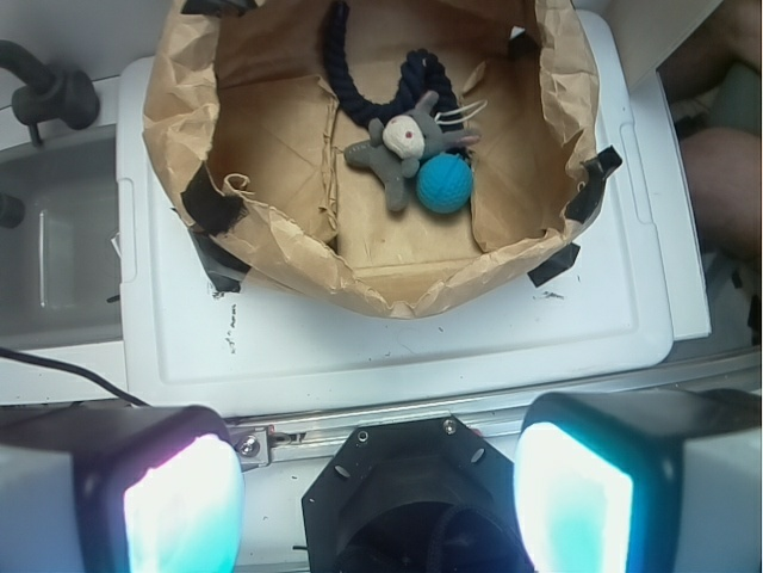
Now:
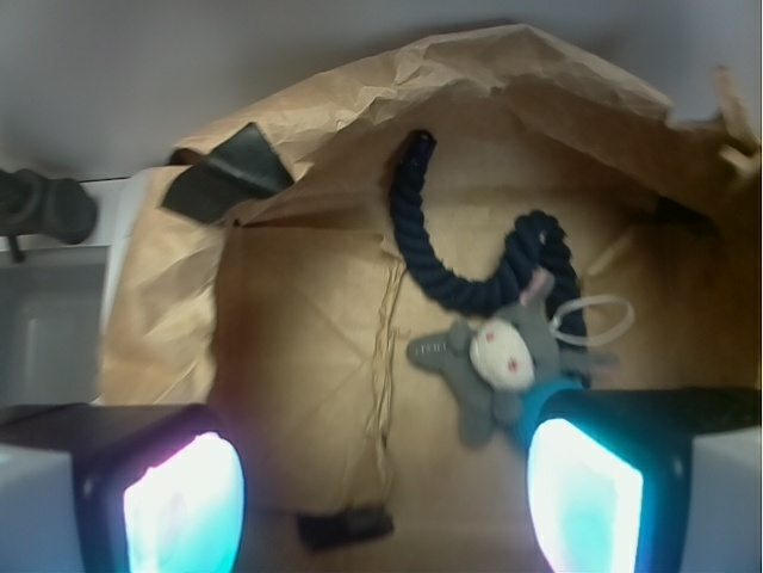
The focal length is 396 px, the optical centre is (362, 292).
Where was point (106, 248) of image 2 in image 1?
[113, 125]
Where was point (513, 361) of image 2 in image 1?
[409, 132]
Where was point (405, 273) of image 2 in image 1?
[339, 109]
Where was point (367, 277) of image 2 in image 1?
[312, 113]
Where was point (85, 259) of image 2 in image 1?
[95, 136]
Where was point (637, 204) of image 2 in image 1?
[494, 49]
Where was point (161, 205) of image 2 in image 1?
[182, 12]
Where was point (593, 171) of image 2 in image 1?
[460, 27]
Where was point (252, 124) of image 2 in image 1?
out of view
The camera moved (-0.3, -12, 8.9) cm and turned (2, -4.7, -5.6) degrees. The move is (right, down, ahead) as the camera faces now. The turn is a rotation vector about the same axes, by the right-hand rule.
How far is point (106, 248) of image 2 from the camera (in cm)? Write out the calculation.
In image 1: (113, 125)
Lens distortion: too large to triangulate
Depth by eye ≈ 25.3 cm
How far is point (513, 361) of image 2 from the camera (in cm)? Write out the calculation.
In image 1: (409, 132)
Lens distortion: small
Without the rotation = (409, 132) rotated by (-2, 4.7, 5.6) degrees = (456, 153)
Disparity in y = 153 - 361 = -208 px
Pixels from centre = 153 - 292 = -139 px
Depth = (focal length · move down - pixels from centre · move ahead) / disparity = (396 · (-12) - (-139) · 8.9) / (-208) = (-4752 - (-1237.1)) / (-208) = -3514.9 / (-208) = 16.9 cm
